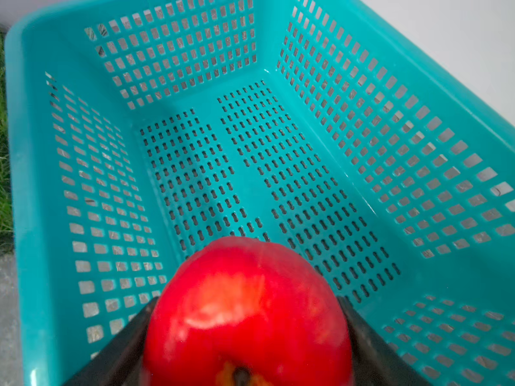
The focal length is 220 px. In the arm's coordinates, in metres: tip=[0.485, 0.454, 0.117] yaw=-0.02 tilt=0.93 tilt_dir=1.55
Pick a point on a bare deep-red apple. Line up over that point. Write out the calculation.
Bare deep-red apple: at (249, 314)
Where the gripper would land: (246, 311)
Gap right in the image ≈ 0.001 m
Gap up in the image ≈ 0.000 m
Image right, in the arm's axes = (cos(yaw), sin(yaw)) = (cos(-0.02), sin(-0.02)) = (1.000, -0.020)
Image up, in the arm's axes = (-sin(yaw), cos(yaw)) = (0.020, 1.000)
Move = gap right * image right + gap up * image up = 0.001 * (1.000, -0.020) + 0.000 * (0.020, 1.000) = (0.001, 0.000) m
Goal = tip + move = (0.485, 0.454) + (0.001, 0.000) = (0.486, 0.454) m
Distance to move = sqrt(0.001^2 + 0.000^2) = 0.001 m
Already lined up (within 0.02 m)? 0.001 < 0.02, so yes
